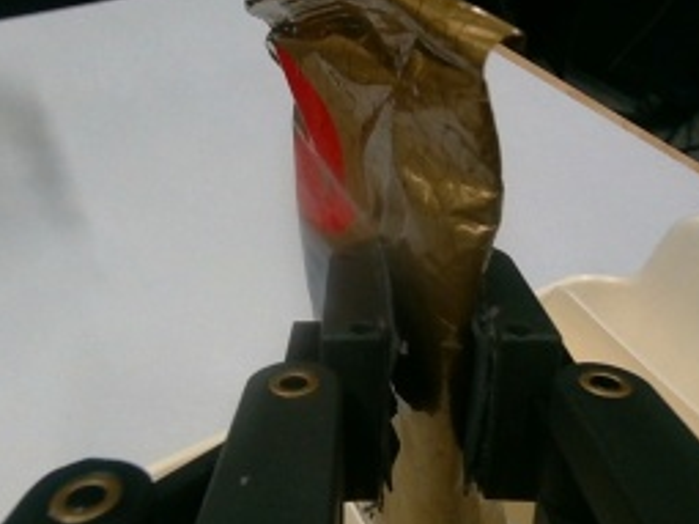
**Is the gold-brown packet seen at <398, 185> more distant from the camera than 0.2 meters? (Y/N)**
N.

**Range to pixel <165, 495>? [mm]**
About 66 millimeters from the camera.

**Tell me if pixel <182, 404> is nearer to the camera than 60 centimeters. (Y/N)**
Y.

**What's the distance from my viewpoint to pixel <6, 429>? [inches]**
It's roughly 9.7 inches from the lens.

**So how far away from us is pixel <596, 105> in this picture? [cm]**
Around 43.5 centimeters.

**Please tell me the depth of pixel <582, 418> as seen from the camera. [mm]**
67 millimeters from the camera.

